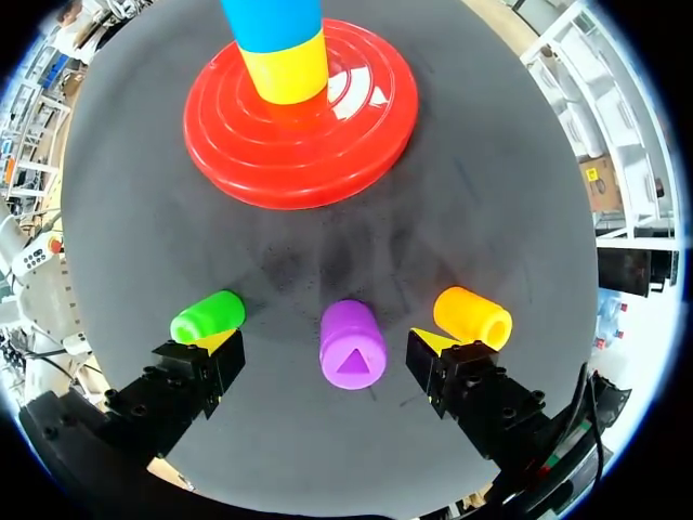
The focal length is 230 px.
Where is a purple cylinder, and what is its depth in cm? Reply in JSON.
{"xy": [352, 345], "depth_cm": 9.0}
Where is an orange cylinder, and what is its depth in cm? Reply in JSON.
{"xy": [473, 316], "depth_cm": 10.3}
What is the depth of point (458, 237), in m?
0.141
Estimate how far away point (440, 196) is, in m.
0.140
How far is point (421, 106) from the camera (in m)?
0.137
